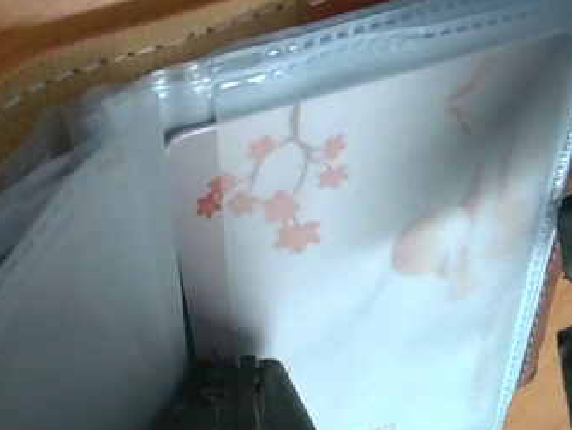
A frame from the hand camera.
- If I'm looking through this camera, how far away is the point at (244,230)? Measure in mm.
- It's 80mm away.
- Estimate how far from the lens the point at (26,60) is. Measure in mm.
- I'd say 59mm.
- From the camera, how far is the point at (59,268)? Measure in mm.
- Estimated at 64mm.
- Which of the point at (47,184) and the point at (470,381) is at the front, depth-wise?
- Should be the point at (47,184).
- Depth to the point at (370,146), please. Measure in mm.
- It's about 81mm away.
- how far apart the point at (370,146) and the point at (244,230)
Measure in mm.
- Estimated: 18mm.
